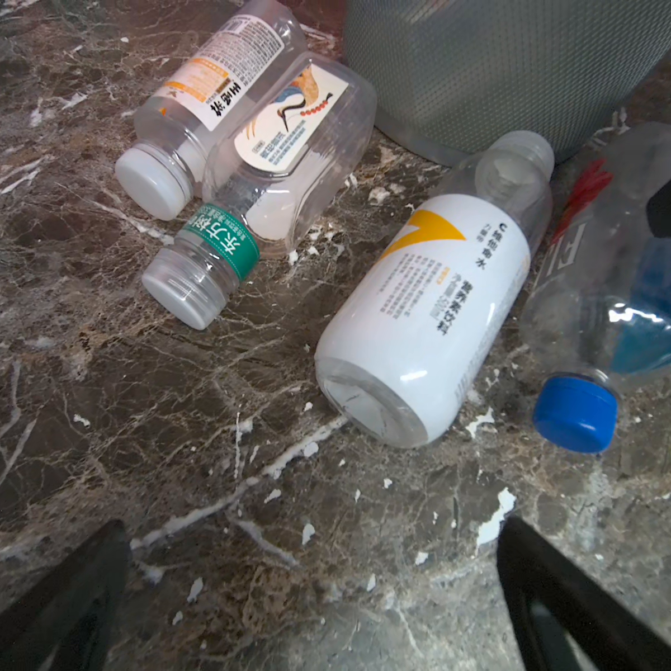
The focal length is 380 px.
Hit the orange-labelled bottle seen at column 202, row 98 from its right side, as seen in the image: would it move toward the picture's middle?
no
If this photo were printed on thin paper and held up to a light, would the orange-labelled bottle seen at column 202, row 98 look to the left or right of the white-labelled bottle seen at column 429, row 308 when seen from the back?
right
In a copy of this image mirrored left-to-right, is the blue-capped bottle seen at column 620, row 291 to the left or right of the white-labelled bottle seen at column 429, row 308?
left
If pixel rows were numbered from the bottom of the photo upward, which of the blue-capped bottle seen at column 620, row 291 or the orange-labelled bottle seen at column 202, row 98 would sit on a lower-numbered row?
the blue-capped bottle
